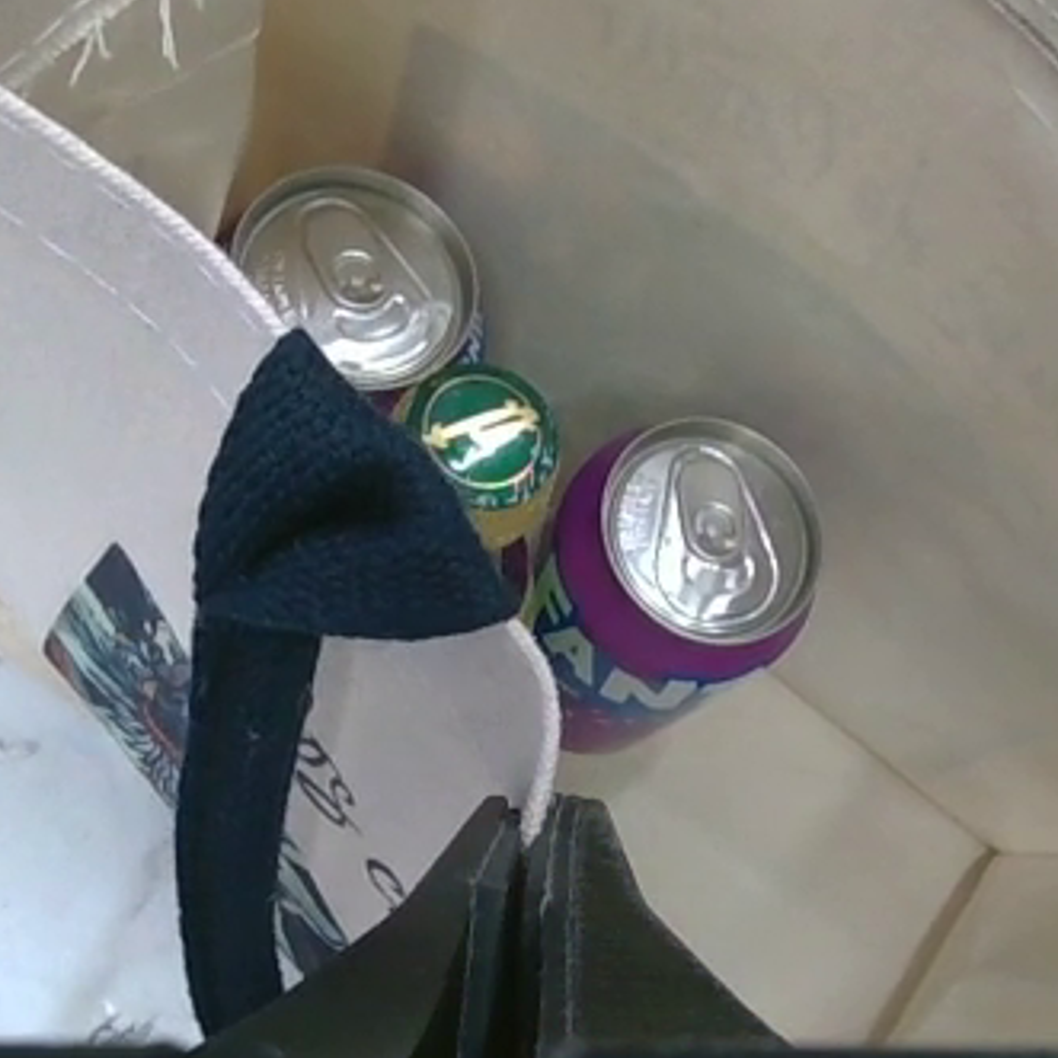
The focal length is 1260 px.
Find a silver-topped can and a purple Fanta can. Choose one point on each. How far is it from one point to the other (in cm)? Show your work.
Silver-topped can: at (353, 254), depth ~ 27.6 cm
Purple Fanta can: at (682, 564), depth ~ 28.2 cm
Difference across the image ~ 10.0 cm
Depth difference = 28.2 - 27.6 = 0.6 cm
Straight-line distance = sqrt(difference across the image**2 + depth difference**2) = sqrt(10.0**2 + 0.6**2) = 10.0 cm
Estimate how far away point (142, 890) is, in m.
0.340
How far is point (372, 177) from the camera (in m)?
0.279
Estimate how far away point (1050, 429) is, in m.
0.265
